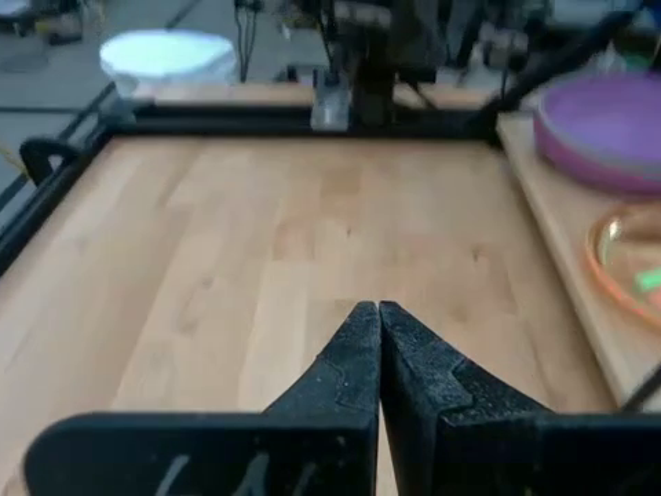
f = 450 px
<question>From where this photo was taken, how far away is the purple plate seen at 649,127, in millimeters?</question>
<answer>In camera coordinates, the purple plate seen at 649,127 has a depth of 479 millimeters.</answer>
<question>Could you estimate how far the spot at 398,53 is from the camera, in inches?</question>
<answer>The estimated depth of the spot at 398,53 from the camera is 14.7 inches.</answer>
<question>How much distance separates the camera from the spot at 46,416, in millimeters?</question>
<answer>From the lens, the spot at 46,416 is about 327 millimeters away.</answer>
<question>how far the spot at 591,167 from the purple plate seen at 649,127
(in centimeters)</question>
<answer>Taking depth into account, the spot at 591,167 and the purple plate seen at 649,127 are 12.2 centimeters apart.</answer>
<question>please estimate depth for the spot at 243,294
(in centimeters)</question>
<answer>The z-distance from the camera to the spot at 243,294 is 41.2 centimeters.</answer>
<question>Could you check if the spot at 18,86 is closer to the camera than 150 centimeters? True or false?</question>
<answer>False</answer>
